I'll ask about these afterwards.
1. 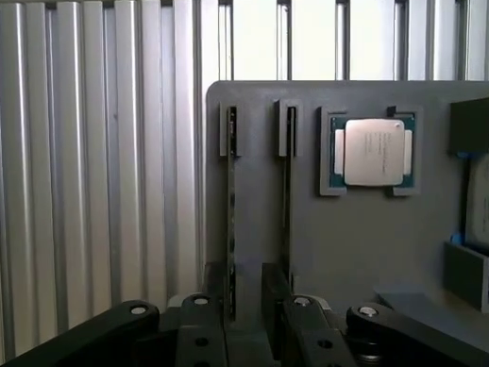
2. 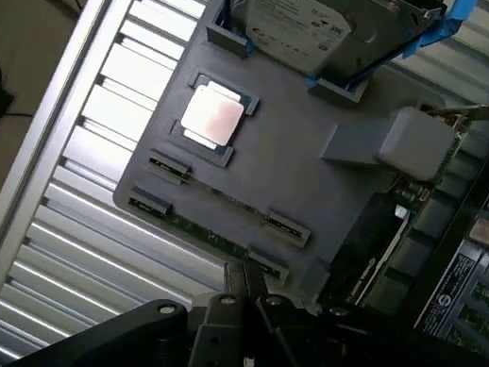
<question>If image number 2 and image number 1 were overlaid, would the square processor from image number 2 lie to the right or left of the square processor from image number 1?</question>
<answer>left</answer>
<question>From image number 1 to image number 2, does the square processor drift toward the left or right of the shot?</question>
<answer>left</answer>
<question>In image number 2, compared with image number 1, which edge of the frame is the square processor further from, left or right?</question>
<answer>right</answer>
